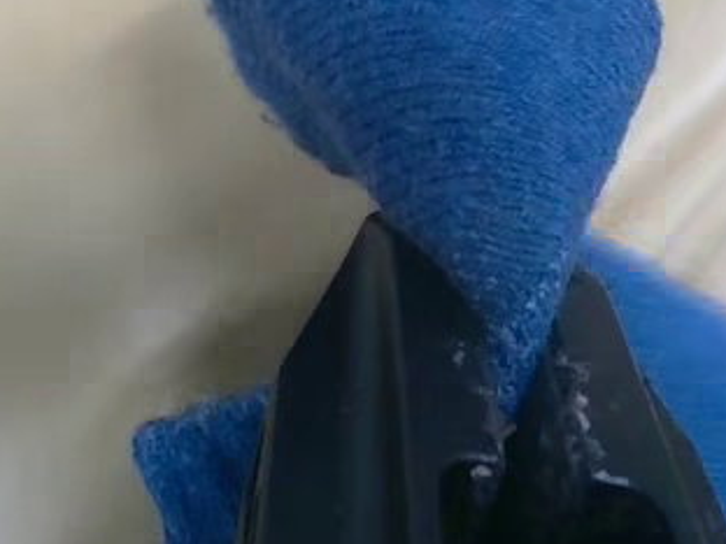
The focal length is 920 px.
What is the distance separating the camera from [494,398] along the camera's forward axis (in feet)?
0.21

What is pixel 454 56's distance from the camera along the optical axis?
7.4cm

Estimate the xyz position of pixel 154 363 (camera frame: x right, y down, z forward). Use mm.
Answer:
(-31, 13, 137)

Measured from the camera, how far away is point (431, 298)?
0.07m

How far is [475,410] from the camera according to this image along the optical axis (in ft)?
0.21

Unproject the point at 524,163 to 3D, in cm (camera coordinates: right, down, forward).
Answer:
(1.3, -0.9, 7.3)

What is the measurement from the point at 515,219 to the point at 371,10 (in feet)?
0.07

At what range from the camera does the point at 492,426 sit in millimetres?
63

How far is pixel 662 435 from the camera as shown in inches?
2.63

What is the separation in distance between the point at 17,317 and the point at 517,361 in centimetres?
9.1

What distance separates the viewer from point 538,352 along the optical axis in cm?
6.9

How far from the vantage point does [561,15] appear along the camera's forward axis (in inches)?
3.16

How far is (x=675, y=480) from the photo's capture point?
0.06m

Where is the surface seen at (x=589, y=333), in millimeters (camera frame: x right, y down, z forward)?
(17, 5, 70)
